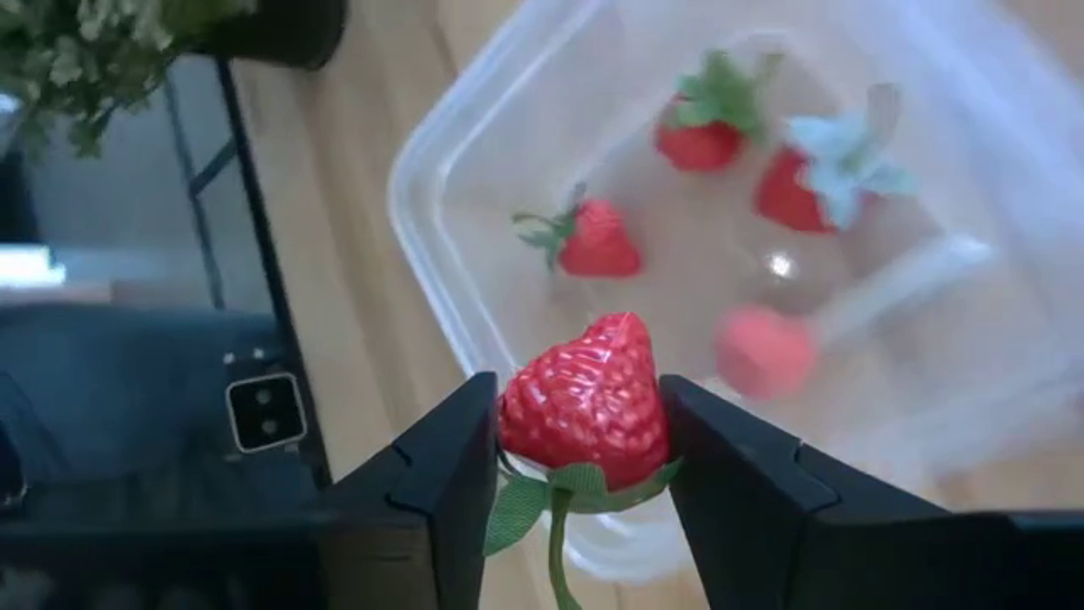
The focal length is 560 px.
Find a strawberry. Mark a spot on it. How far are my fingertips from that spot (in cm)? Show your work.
Where the fingertips would meet: at (593, 396), depth: about 10.9 cm
Strawberry: at (713, 119), depth: about 18.8 cm
Forward = object depth - fingertip depth = 18.8 - 10.9 = 7.9 cm
Right of the fingertips: about 4.9 cm
Down from the fingertips: about -8.1 cm
Distance = sqrt(forward^2 + right^2 + down^2) = sqrt(7.9^2 + 4.9^2 + (-8.1)^2) = 12.3 cm
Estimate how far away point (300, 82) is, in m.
0.359
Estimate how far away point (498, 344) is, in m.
0.235
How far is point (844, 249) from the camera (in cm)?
19.0
